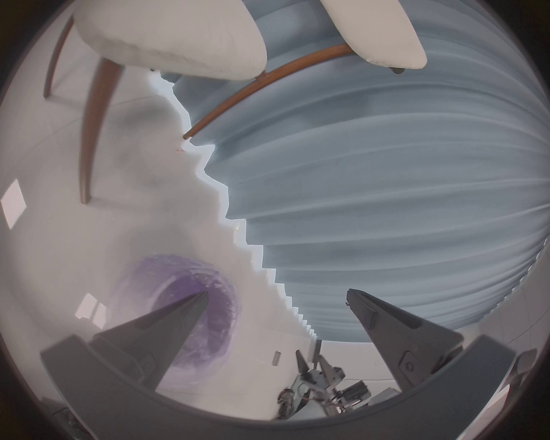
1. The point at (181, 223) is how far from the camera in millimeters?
approximately 475 mm
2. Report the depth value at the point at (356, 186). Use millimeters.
approximately 406 mm
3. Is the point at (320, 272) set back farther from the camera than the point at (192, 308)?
yes
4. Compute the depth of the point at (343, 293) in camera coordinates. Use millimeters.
approximately 868 mm
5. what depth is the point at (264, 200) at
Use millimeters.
approximately 551 mm
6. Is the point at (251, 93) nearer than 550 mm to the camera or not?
yes
